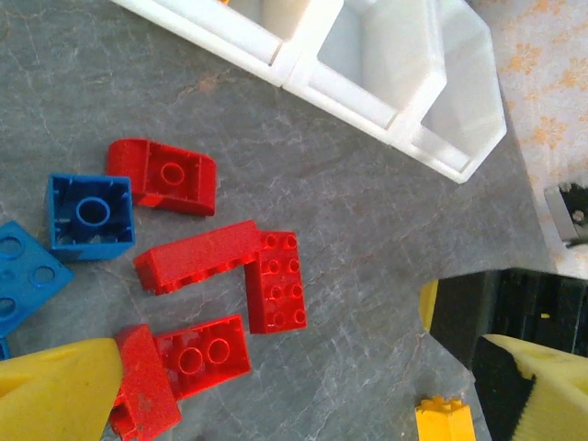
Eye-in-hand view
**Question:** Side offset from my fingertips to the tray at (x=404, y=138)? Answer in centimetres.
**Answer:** 9.8 cm right

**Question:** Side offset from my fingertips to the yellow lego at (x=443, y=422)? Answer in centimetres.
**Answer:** 11.8 cm right

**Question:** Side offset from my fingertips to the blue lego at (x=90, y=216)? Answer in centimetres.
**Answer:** 9.2 cm left

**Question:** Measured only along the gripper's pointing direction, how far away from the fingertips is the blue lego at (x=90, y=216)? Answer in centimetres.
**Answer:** 7.6 cm

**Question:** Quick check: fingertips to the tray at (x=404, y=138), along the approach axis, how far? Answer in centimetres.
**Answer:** 25.7 cm

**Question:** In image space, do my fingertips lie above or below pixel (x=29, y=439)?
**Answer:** above

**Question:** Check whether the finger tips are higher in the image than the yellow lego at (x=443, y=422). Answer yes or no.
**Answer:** yes

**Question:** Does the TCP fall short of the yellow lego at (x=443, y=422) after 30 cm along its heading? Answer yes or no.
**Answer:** no

